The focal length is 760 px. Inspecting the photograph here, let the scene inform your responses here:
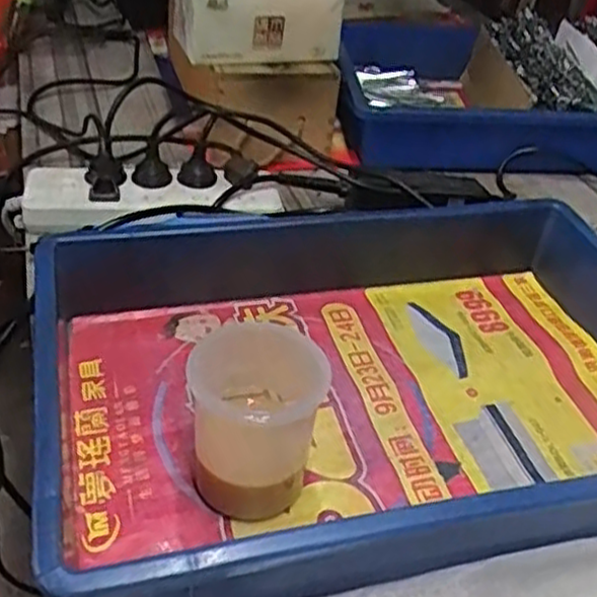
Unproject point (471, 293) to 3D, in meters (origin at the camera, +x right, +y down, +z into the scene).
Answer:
(0.142, -0.004, 0.622)

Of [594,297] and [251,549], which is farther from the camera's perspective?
[594,297]

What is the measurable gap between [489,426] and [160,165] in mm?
361

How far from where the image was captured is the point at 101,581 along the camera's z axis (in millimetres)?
329

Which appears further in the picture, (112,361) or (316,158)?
(316,158)

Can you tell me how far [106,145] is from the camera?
2.087 ft

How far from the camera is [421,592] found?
406 millimetres

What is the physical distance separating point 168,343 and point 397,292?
0.194 meters

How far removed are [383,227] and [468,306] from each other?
0.317 ft

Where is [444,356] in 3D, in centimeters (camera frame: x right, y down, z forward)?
(10.8, 4.3, 55.8)

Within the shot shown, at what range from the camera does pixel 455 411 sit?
1.704 feet

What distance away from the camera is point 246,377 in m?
0.409

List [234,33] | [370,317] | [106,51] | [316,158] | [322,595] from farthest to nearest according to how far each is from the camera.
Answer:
[106,51] > [316,158] > [234,33] > [370,317] > [322,595]

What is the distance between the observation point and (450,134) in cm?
75.3

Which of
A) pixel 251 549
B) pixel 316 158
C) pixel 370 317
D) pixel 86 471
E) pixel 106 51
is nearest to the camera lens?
pixel 251 549

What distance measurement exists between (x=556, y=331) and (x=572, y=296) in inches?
1.98

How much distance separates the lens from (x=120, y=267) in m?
0.543

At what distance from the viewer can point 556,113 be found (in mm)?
758

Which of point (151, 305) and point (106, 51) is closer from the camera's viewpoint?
point (151, 305)

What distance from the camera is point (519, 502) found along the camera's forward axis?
387 millimetres

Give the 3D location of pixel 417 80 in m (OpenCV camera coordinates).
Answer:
(0.142, -0.261, 0.907)

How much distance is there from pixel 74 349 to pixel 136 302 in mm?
57

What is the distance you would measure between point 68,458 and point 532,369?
329mm
